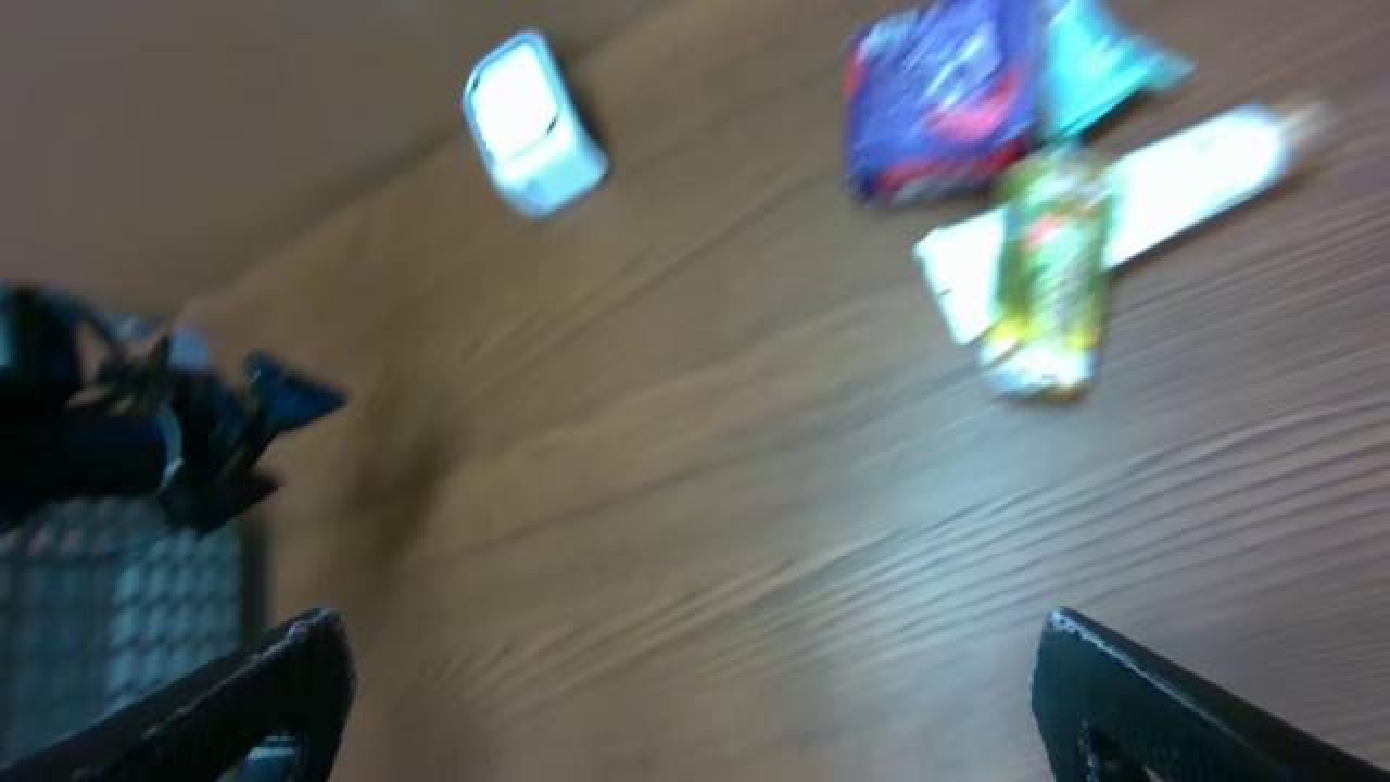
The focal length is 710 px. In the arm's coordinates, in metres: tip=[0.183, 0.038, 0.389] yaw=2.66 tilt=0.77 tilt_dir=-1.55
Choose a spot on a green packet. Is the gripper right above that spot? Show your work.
Green packet: at (1039, 346)
Spot straight below the gripper: (961, 573)
Error right in the picture ≈ 0.058 m
Error up in the picture ≈ 0.132 m
Picture right, in the arm's axes = (cos(yaw), sin(yaw)) = (cos(2.66), sin(2.66)) = (-0.886, 0.463)
Picture up, in the arm's axes = (-sin(yaw), cos(yaw)) = (-0.463, -0.886)
Move = error right × picture right + error up × picture up = 0.058 × (-0.886, 0.463) + 0.132 × (-0.463, -0.886) = (-0.113, -0.090) m
New position = tip + move = (0.183, 0.038) + (-0.113, -0.090) = (0.070, -0.052) m
Length of the move = √((-0.113)² + (-0.090)²) = 0.144 m
Lined up (within 0.02 m)? 0.144 ≥ 0.02, so no
